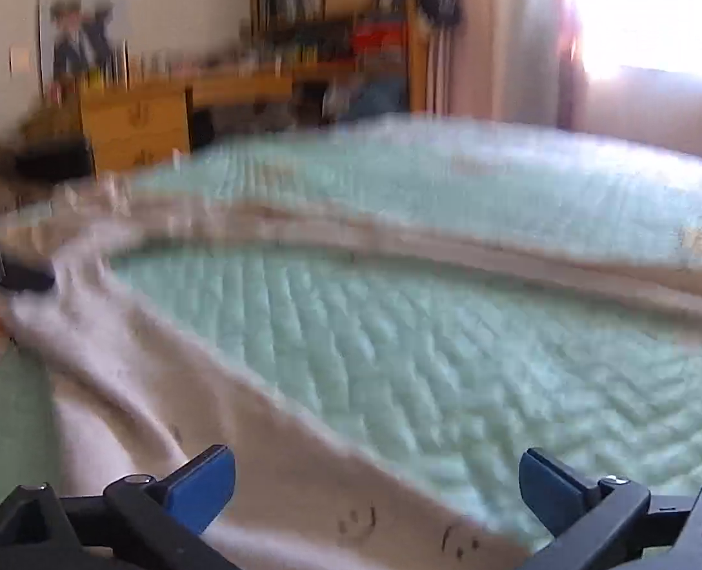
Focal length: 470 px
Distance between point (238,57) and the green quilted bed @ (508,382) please 2399 mm
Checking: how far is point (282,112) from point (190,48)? 598 mm
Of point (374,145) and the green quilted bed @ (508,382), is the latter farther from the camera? no
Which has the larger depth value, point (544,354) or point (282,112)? point (282,112)
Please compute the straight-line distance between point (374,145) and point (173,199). 580 mm
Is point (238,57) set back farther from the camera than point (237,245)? yes
